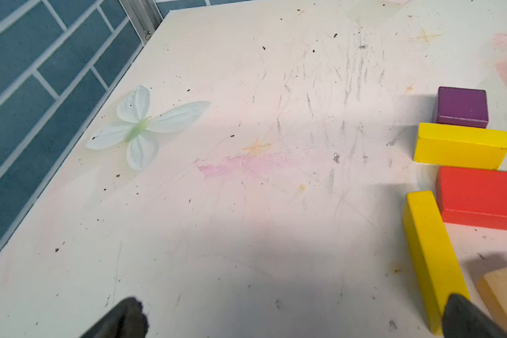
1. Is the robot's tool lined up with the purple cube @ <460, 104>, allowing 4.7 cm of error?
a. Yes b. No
b
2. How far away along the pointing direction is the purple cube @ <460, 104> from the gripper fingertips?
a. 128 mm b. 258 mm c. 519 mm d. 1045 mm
a
